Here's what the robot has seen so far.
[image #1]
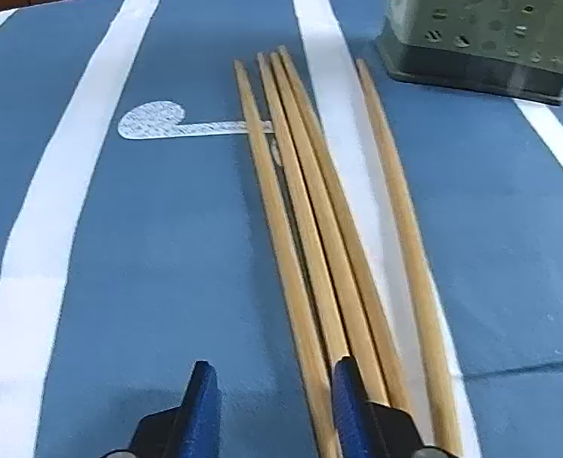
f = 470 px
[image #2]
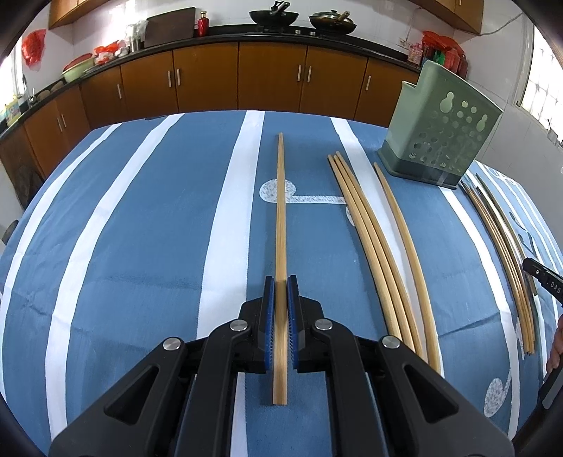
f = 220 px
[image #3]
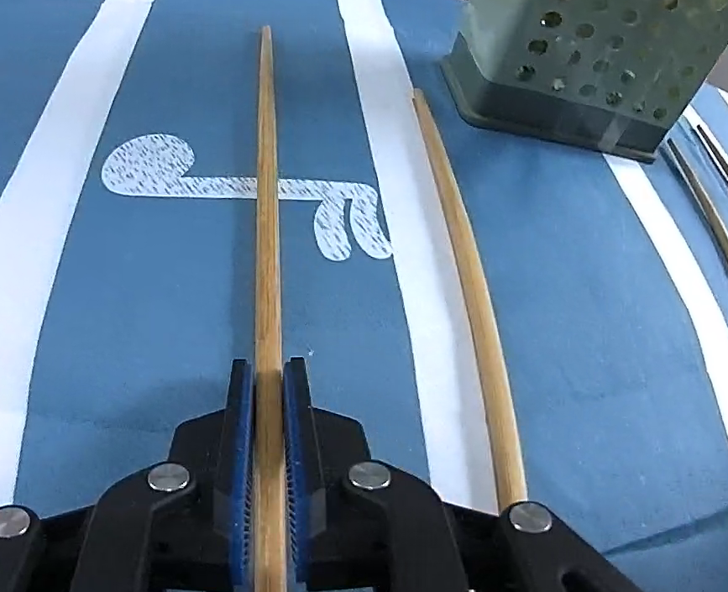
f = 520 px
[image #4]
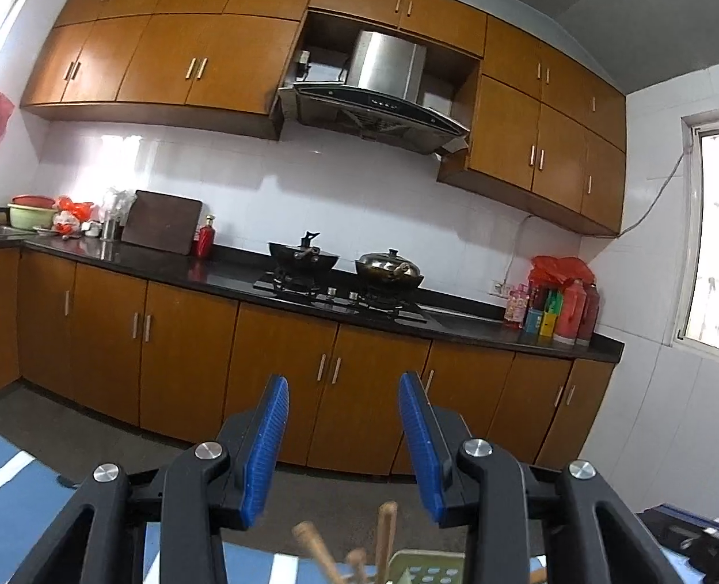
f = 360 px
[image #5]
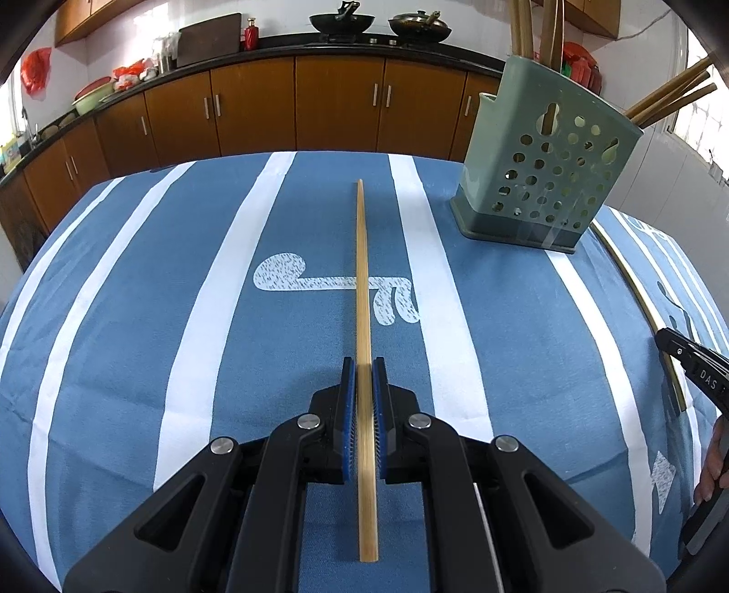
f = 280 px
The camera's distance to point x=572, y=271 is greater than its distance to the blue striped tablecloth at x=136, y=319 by 61 mm.
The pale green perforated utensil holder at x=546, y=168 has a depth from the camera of 150 mm.
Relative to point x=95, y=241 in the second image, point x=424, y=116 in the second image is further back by 29 mm.
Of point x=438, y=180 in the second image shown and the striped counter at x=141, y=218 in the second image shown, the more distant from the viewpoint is point x=438, y=180 in the second image shown.
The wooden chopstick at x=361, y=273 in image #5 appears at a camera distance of 163 mm.
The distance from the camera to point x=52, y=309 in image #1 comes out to 141 mm.
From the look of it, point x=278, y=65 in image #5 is 819 mm from the camera.
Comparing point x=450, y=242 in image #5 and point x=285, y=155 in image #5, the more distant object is point x=285, y=155 in image #5.
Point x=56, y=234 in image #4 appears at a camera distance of 1329 mm.
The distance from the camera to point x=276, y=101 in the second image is 1132 mm.
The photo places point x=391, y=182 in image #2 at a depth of 214 mm.
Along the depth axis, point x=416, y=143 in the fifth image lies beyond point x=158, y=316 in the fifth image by 1041 mm.
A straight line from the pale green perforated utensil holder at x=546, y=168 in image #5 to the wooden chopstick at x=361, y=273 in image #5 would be 149 mm long.
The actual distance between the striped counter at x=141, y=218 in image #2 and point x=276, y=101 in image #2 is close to 1235 mm.
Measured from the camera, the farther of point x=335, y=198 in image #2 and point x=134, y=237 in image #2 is point x=335, y=198 in image #2.
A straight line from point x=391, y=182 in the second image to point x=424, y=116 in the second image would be 84 mm long.
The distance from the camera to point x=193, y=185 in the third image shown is 160 mm.
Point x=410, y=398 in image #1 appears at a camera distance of 130 mm.
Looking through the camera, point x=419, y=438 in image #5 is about 68 mm away.
